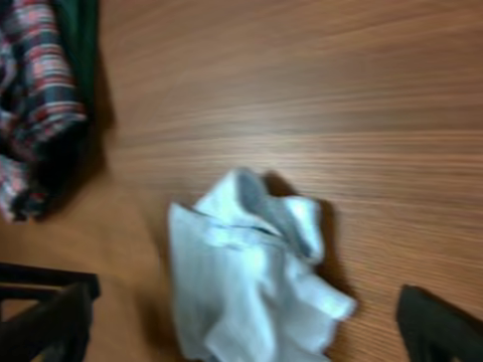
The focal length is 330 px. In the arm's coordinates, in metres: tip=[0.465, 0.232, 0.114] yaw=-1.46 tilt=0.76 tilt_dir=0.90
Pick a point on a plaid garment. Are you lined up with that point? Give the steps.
Plaid garment: pixel (5, 30)
Spot straight below the gripper: (366, 252)
Gap right in the picture ≈ -0.371 m
Gap up in the picture ≈ 0.220 m
Picture right, in the arm's axes = (cos(yaw), sin(yaw)) = (cos(-1.46), sin(-1.46)) = (0.111, -0.994)
Picture up, in the arm's axes = (-sin(yaw), cos(yaw)) = (0.994, 0.111)
Move = gap right * picture right + gap up * picture up = -0.371 * (0.111, -0.994) + 0.220 * (0.994, 0.111) = (0.177, 0.393) m
Goal = tip + move = (0.465, 0.232) + (0.177, 0.393) = (0.642, 0.625) m
Distance to move = sqrt(0.177^2 + 0.393^2) = 0.431 m
Lined up (within 0.02 m)? 0.431 >= 0.02, so no
